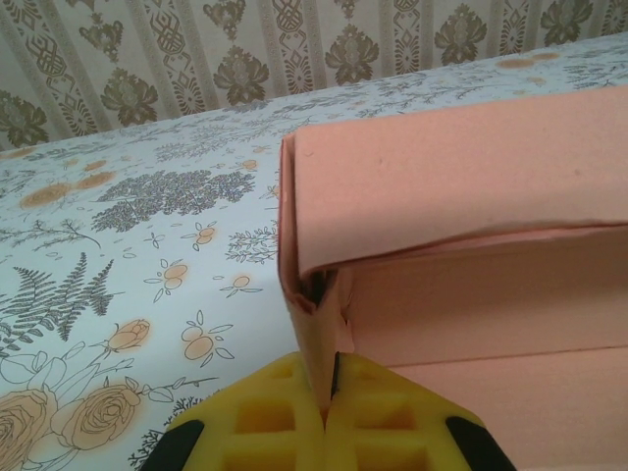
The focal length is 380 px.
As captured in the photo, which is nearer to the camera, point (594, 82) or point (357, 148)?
point (357, 148)

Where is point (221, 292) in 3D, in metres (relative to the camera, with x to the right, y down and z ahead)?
(-0.049, 0.029, 0.195)

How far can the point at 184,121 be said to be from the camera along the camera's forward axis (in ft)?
1.433

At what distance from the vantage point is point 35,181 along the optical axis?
1.170 ft

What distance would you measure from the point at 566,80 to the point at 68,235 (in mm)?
456

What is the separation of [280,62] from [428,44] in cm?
19.0

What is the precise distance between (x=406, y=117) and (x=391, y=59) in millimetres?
468

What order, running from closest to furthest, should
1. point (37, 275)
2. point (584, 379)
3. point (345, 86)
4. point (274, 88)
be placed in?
point (584, 379), point (37, 275), point (345, 86), point (274, 88)

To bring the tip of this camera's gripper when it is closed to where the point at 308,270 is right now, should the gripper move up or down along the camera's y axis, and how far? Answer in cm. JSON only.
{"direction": "up", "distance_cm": 3.0}

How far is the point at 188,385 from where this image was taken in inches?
6.06

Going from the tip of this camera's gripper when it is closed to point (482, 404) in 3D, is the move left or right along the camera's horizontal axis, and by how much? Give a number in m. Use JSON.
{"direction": "right", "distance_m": 0.052}

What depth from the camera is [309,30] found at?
18.00 inches

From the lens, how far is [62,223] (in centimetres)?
28.2

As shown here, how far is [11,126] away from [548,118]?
59.7 cm

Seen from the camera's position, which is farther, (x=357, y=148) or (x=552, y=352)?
(x=552, y=352)

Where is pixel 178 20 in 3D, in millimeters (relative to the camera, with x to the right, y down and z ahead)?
(-159, -247, 432)

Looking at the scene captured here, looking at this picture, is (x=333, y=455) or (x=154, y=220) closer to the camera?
(x=333, y=455)

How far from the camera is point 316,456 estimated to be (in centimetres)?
5.5

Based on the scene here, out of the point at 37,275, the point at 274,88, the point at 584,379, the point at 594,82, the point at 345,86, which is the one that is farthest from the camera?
the point at 274,88

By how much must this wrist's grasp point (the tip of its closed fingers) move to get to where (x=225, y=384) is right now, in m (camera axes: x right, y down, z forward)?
(-0.039, 0.025, 0.058)

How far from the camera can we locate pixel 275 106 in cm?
43.2

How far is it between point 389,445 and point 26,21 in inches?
21.78

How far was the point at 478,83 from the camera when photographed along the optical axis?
39.6cm

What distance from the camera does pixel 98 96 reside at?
18.34 inches

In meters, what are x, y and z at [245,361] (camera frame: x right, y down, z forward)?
(-0.030, 0.052, 0.159)

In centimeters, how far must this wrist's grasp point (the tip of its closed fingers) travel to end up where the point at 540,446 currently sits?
7.6

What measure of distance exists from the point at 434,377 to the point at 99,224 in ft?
0.817
